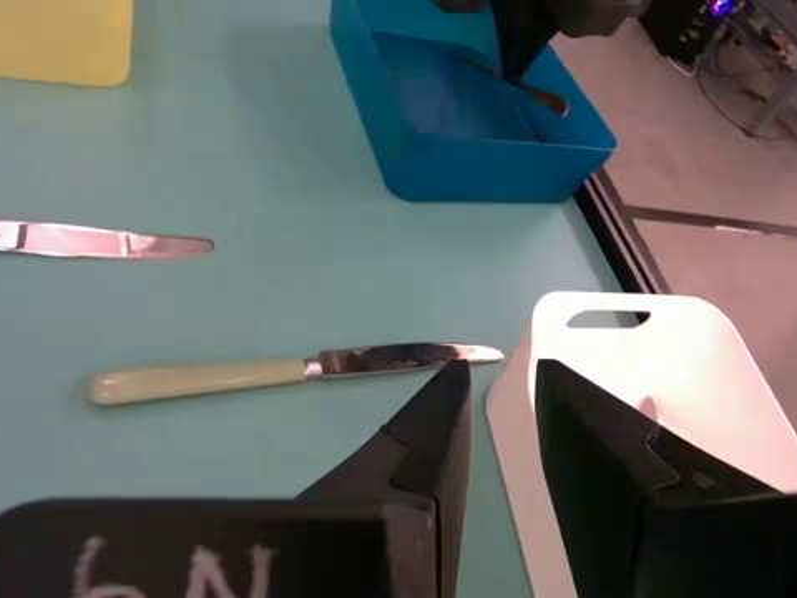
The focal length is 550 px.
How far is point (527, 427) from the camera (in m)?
0.267
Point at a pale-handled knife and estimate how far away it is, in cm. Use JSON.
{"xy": [294, 369], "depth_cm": 28.3}
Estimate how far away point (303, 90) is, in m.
0.435
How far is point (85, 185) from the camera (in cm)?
31.0
